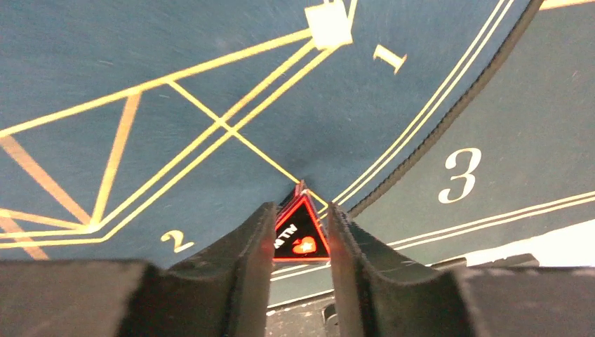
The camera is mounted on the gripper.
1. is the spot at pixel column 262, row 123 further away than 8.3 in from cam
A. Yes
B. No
B.
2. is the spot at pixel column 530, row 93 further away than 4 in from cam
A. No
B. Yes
B.
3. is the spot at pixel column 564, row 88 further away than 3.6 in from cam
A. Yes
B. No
A.
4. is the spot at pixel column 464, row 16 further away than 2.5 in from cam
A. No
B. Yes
B.
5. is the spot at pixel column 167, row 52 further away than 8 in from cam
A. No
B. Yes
A.
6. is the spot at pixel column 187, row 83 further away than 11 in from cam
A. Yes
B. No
B.
